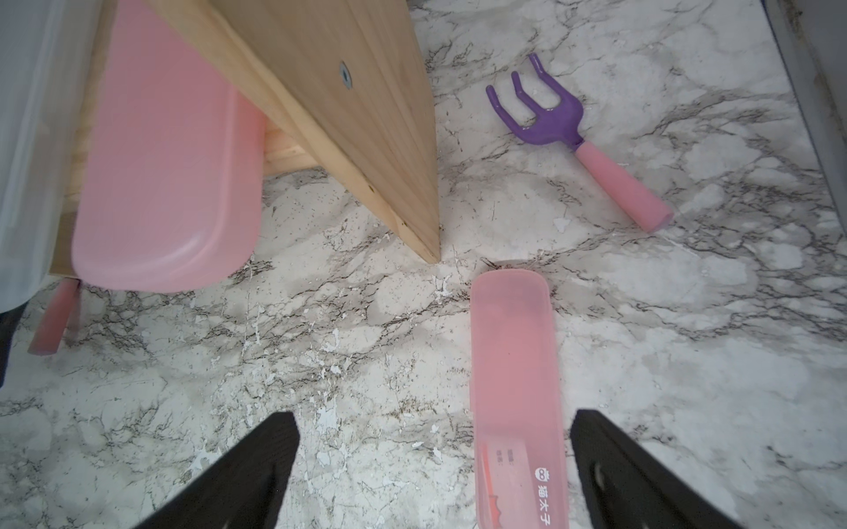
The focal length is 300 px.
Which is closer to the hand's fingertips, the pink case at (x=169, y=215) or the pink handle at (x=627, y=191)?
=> The pink case.
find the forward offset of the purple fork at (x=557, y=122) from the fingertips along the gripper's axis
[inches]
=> Roughly 11.1 inches.
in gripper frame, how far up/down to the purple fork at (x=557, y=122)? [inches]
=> Up: 2.8 inches.
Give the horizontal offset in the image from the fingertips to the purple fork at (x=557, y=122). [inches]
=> Right: 5.4 inches.
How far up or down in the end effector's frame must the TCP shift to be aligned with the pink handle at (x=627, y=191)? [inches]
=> Up: 0.8 inches.
